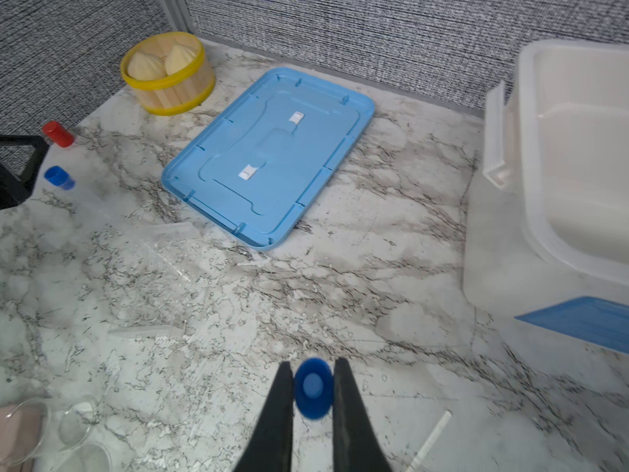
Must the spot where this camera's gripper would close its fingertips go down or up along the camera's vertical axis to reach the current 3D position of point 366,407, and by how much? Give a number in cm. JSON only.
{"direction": "down", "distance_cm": 12.0}

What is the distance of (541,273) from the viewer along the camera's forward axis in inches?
7.99

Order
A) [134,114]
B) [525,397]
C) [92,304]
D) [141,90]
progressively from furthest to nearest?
[134,114] → [141,90] → [92,304] → [525,397]

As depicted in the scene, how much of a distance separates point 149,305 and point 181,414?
0.134 meters

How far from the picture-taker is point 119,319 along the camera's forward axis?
13.40 inches

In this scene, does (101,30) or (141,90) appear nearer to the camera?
(141,90)

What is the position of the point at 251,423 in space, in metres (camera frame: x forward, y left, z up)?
(0.284, 0.067, -0.184)

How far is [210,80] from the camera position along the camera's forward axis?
0.526 m

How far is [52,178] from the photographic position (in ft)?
0.765

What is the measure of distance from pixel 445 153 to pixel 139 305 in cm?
49.4

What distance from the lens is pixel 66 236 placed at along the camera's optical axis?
0.403 m

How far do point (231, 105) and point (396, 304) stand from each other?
0.430 m

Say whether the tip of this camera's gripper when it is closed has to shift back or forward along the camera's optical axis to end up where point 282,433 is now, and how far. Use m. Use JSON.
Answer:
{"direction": "back", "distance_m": 0.031}

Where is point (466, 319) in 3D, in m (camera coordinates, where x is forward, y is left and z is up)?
(0.316, -0.176, -0.090)

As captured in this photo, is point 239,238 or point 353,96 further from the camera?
point 353,96

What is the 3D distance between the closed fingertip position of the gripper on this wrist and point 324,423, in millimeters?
228

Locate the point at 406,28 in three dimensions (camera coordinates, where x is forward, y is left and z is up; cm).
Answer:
(45.3, -16.0, 34.1)

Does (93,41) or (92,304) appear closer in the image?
(92,304)

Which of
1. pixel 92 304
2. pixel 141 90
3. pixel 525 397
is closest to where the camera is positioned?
pixel 525 397

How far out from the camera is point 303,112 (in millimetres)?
480

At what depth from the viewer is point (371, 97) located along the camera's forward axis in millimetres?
494

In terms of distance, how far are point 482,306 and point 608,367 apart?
130mm

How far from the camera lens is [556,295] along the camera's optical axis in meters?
0.221

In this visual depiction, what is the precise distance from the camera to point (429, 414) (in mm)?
279

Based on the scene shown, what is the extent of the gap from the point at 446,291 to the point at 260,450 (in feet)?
1.053

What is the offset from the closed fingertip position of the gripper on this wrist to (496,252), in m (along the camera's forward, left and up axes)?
(0.147, -0.167, 0.034)

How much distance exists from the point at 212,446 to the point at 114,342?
17.2 centimetres
